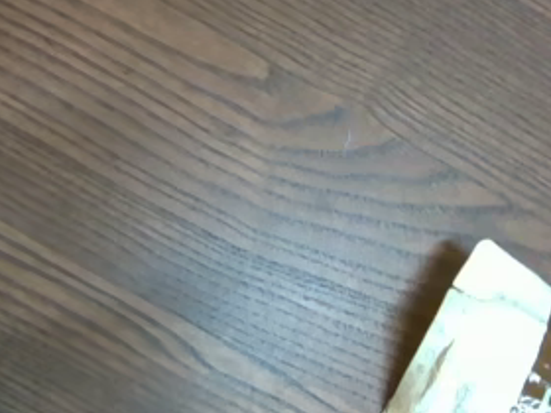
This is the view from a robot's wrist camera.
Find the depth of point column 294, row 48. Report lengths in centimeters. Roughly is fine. That's 31 centimeters.
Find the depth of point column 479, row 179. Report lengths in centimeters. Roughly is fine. That's 32 centimeters.
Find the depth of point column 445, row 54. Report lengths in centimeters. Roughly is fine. That's 32 centimeters.
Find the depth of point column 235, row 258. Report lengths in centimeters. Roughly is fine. That's 29 centimeters.
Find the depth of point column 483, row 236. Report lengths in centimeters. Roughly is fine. That's 32 centimeters.
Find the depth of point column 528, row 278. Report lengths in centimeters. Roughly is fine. That's 30 centimeters.
